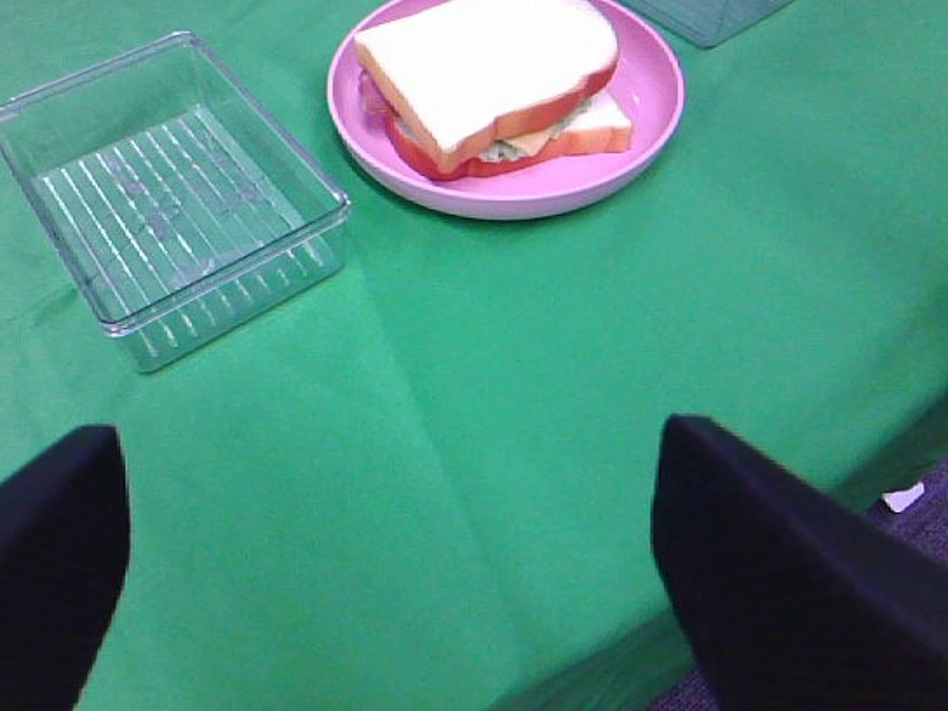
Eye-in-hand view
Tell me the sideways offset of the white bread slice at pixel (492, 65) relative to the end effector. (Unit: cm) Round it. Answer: Right 7 centimeters.
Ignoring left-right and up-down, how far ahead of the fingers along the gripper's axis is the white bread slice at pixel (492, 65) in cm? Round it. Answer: 39 centimeters.
